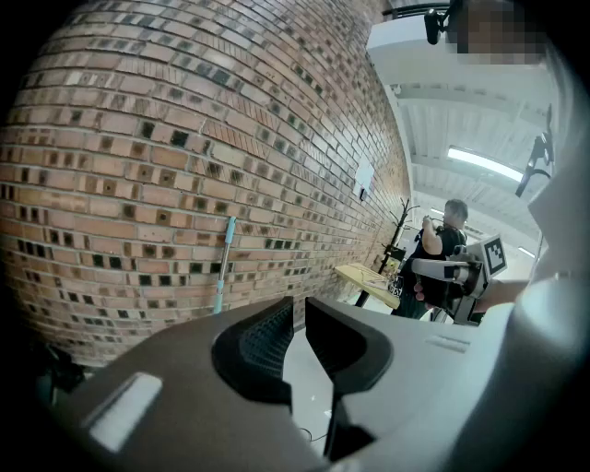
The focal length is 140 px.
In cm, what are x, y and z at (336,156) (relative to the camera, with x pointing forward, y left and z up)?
(72.5, -22.5, 43.9)

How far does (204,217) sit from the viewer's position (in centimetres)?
42.2

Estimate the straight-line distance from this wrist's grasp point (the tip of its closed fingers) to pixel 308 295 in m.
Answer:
1.105

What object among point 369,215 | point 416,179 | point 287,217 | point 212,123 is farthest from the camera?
point 416,179

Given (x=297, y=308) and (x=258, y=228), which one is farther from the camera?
(x=297, y=308)

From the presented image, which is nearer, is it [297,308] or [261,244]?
[261,244]

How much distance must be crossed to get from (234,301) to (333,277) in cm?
94.9

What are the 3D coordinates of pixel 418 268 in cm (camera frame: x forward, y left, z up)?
(18.6, -20.3, -6.1)

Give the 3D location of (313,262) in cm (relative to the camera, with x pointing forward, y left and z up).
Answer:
(96.2, -12.0, -21.2)

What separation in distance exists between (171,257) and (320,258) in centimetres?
87.3

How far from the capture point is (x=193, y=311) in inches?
19.28

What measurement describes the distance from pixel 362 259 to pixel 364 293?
61.9 cm

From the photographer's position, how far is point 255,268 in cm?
64.9

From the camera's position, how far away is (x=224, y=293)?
57.5 centimetres

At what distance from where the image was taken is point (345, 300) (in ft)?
6.580

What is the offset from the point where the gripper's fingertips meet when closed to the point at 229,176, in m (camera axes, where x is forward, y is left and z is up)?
(0.320, 0.241, 0.245)

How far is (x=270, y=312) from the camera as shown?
0.097 meters

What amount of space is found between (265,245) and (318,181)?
1.426ft

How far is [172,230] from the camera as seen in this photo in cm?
36.4

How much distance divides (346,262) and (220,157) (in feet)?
4.490

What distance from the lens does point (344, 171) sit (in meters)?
0.826

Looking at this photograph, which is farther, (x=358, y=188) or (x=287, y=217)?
(x=358, y=188)

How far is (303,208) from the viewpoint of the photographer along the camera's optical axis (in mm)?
713

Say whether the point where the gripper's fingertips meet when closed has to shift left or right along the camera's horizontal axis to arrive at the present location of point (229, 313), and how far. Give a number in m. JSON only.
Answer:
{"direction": "left", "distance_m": 0.056}

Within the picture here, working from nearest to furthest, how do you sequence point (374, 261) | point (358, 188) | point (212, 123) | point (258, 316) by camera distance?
point (258, 316)
point (212, 123)
point (358, 188)
point (374, 261)

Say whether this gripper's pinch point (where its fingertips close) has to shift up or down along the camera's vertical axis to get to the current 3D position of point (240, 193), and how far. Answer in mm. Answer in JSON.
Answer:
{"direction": "up", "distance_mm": 197}

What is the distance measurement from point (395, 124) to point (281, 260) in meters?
1.918
